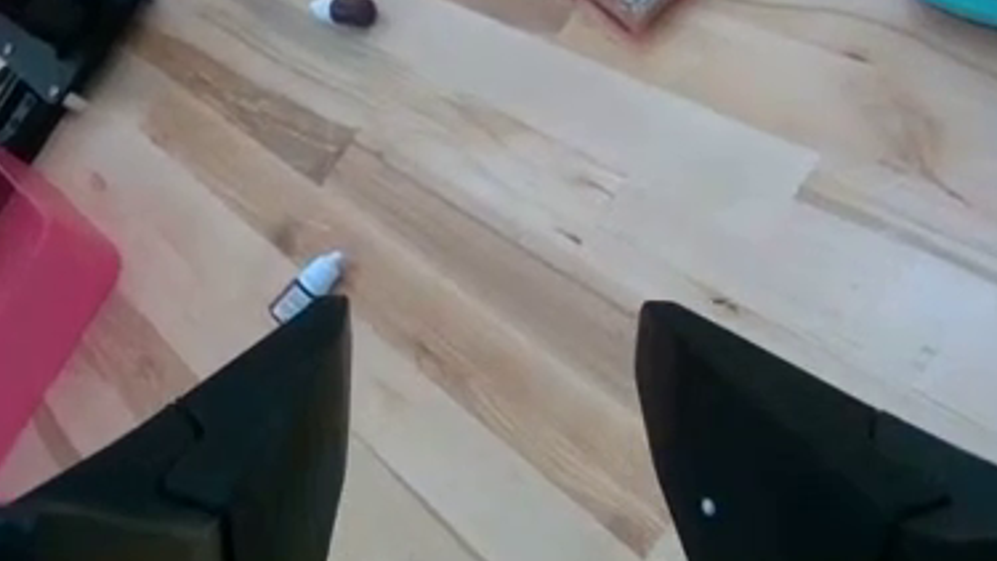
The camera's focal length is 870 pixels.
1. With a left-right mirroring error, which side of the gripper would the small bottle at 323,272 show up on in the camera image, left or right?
right
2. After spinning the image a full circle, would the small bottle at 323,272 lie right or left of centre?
left
